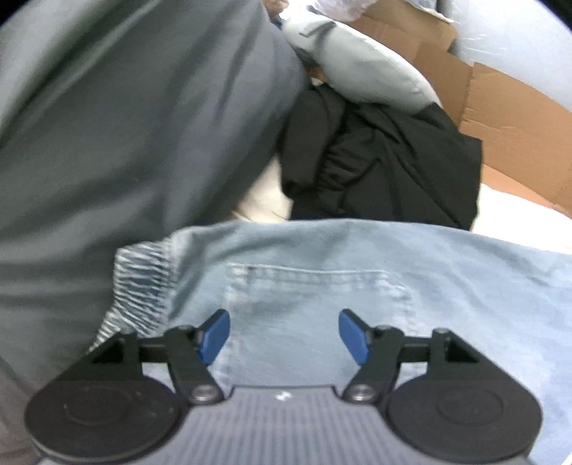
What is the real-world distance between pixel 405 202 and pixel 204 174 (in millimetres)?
206

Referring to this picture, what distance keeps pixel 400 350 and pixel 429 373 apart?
0.020 m

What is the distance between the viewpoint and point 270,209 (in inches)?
11.58

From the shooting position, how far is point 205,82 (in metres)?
0.214

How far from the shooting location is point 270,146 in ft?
0.926

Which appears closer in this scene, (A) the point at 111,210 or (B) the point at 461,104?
(A) the point at 111,210

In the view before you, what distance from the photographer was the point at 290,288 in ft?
0.689

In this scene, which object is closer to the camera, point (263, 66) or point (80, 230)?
point (80, 230)

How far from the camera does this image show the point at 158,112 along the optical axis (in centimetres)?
19.0

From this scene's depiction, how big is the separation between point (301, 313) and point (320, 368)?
0.163 feet

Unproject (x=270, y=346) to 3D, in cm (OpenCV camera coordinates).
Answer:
(-1.0, 7.4, 18.3)

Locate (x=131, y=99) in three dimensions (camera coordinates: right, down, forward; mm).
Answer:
(-130, -124, 170)

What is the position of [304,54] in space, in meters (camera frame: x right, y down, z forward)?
(0.027, -0.257, 0.284)

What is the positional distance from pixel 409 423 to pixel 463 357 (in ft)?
0.154

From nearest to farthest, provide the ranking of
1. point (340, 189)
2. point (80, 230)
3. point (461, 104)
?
point (80, 230), point (340, 189), point (461, 104)

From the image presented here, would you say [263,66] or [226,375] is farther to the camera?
[263,66]

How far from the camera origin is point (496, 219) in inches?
11.80

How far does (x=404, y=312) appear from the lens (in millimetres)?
190

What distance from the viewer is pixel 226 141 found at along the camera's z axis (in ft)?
0.770

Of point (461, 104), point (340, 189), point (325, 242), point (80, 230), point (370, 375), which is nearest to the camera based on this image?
point (370, 375)

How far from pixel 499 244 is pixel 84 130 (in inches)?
16.50

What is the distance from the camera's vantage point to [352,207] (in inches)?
10.48

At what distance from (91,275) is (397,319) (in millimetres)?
242
